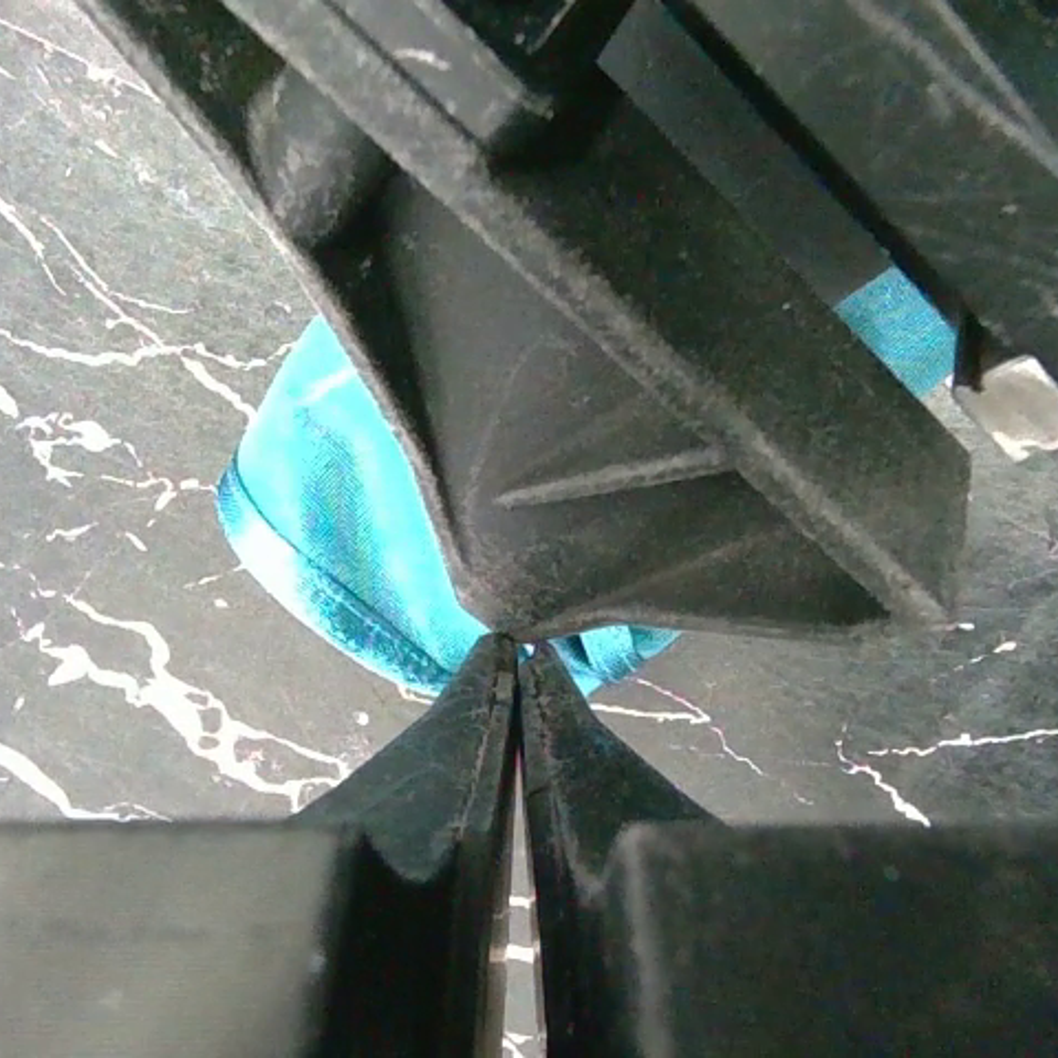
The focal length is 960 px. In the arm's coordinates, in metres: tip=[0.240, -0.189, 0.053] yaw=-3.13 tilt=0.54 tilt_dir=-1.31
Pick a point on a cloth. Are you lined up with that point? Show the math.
Cloth: at (331, 538)
Spot straight below the gripper: (550, 554)
Error right in the picture ≈ -0.033 m
Error up in the picture ≈ 0.013 m
Picture right, in the arm's axes = (cos(yaw), sin(yaw)) = (cos(-3.13), sin(-3.13)) = (-1.000, -0.012)
Picture up, in the arm's axes = (-sin(yaw), cos(yaw)) = (0.012, -1.000)
Move = error right × picture right + error up × picture up = -0.033 × (-1.000, -0.012) + 0.013 × (0.012, -1.000) = (0.033, -0.013) m
Goal = tip + move = (0.240, -0.189) + (0.033, -0.013) = (0.273, -0.202) m
Distance to move = √(0.033² + (-0.013)²) = 0.035 m
Lined up (within 0.02 m)? 0.035 ≥ 0.02, so no
